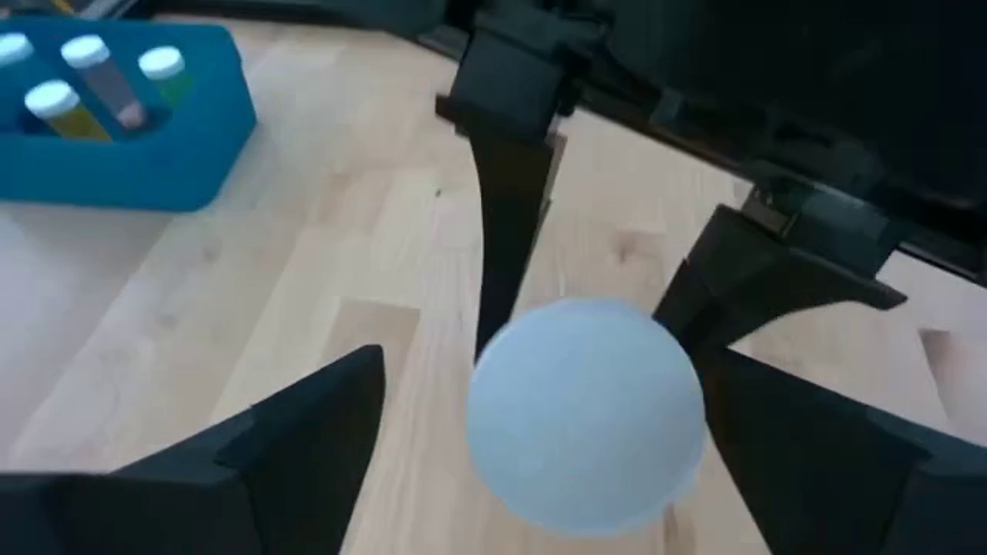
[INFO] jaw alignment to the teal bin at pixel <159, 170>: left by 21.9 cm, up by 1.6 cm
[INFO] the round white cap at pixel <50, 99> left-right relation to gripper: left
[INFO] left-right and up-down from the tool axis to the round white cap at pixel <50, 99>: left by 29.1 cm, up by 5.7 cm
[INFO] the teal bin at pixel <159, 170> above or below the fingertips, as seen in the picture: above
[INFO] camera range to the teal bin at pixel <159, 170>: 30.4 cm
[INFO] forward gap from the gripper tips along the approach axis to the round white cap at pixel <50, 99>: 23.2 cm
